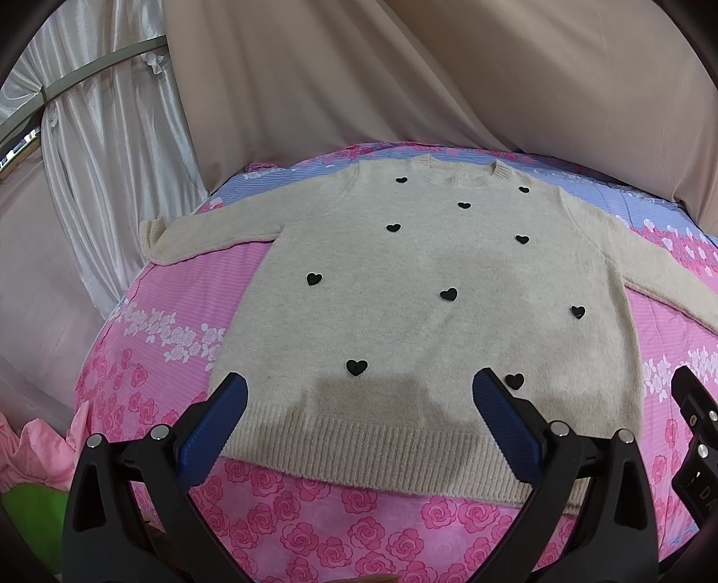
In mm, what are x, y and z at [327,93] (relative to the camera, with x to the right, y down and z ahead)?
(-65, -429, 476)

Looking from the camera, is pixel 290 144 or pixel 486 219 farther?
pixel 290 144

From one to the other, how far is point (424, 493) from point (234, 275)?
0.35 m

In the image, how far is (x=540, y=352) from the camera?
22.3cm

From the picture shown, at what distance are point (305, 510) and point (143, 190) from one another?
598 millimetres

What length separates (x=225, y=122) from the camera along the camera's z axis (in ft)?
1.60

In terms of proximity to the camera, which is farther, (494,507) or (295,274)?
(295,274)

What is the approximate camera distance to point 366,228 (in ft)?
1.22

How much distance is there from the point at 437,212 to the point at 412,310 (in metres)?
0.17

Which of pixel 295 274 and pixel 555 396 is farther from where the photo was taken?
pixel 295 274

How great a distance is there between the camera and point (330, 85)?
45.9 centimetres

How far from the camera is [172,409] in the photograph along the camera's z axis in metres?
0.25

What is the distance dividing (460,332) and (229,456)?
254 millimetres

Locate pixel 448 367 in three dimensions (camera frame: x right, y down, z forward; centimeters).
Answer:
(8.3, 6.8, 23.4)

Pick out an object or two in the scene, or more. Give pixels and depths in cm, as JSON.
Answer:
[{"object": "cream sweater", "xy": [417, 278], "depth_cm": 30.5}, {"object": "bed", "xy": [147, 359], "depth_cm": 29.4}, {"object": "pink rose-print sheet", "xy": [314, 502], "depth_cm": 17.8}]

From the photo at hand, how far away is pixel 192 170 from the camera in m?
0.51

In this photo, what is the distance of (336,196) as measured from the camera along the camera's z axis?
435mm

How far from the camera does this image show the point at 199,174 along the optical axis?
53.0 cm
